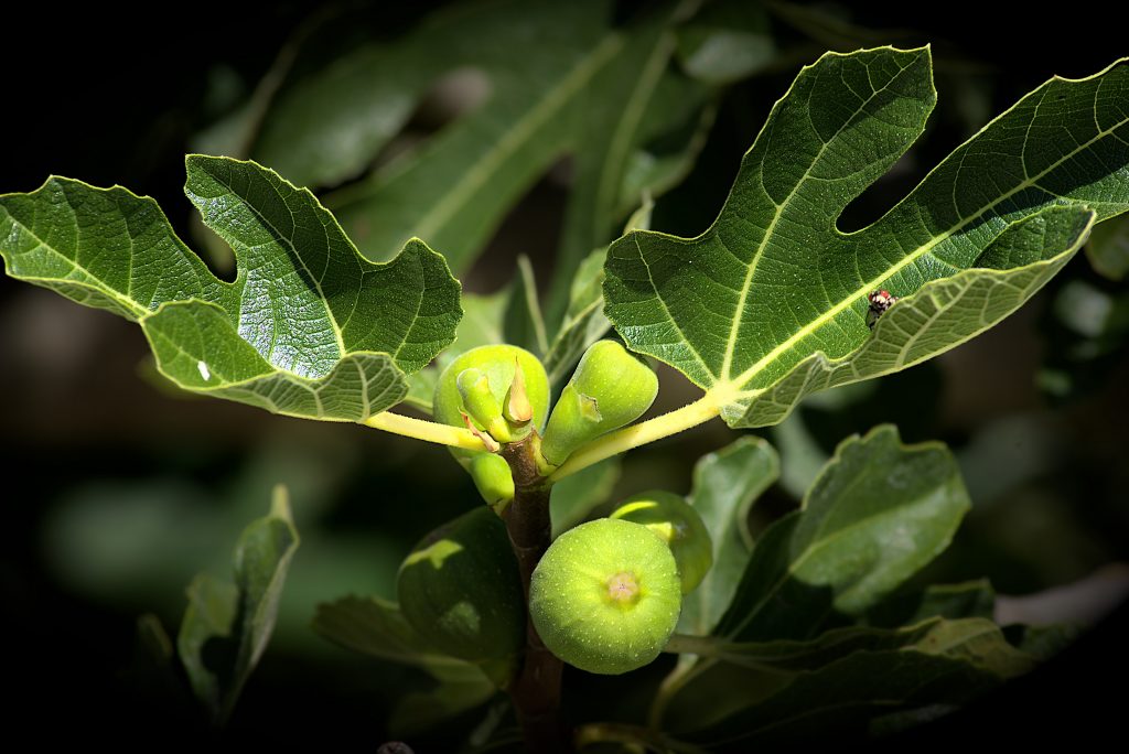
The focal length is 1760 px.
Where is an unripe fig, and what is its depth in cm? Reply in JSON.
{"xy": [465, 590], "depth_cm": 44.3}
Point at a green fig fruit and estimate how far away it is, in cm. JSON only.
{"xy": [492, 409], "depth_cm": 41.0}
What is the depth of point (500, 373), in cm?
42.8
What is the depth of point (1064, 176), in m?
0.418
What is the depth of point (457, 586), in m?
0.443
